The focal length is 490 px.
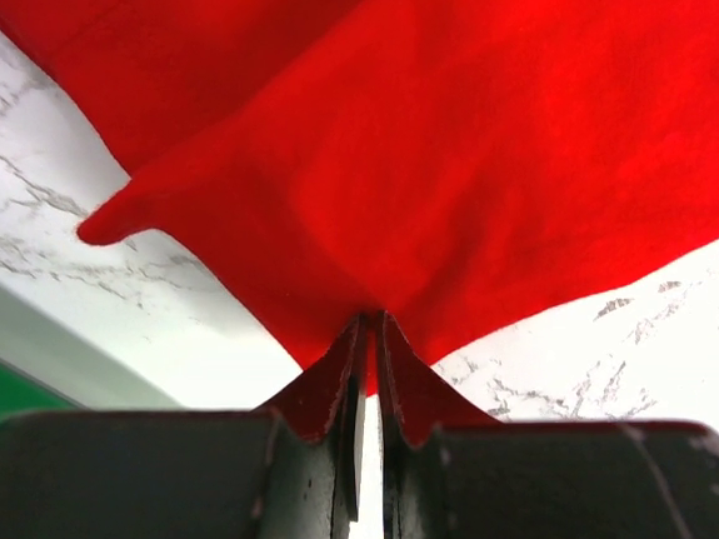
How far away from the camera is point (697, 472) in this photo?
31 millimetres

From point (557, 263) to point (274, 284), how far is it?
8.4cm

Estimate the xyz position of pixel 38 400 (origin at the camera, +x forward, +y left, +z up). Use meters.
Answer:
(0.152, 0.098, -0.040)

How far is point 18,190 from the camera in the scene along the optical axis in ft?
0.376

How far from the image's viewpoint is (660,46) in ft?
0.373

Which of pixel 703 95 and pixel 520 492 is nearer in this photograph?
pixel 520 492

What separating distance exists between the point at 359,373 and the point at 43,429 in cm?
6.8

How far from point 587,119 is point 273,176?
81mm

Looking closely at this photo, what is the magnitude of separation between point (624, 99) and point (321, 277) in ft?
0.300

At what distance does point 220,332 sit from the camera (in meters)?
0.150

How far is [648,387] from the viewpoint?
0.664 ft

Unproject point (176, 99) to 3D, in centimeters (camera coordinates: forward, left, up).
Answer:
(10.8, 4.0, 3.7)

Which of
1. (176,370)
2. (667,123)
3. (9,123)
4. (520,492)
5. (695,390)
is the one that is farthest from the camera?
(695,390)

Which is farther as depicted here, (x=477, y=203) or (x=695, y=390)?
(x=695, y=390)

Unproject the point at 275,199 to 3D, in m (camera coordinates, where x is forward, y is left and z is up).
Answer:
(0.122, 0.021, 0.017)

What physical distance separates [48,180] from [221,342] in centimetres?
6.5

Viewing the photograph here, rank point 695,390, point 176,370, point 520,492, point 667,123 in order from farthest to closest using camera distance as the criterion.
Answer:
point 695,390
point 176,370
point 667,123
point 520,492

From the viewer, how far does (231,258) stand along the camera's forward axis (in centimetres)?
13.2

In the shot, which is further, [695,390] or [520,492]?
[695,390]

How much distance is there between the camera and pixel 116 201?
0.115 meters

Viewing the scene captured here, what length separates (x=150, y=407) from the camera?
166mm

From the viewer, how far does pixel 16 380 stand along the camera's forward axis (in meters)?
0.147

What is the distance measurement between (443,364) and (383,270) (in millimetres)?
52
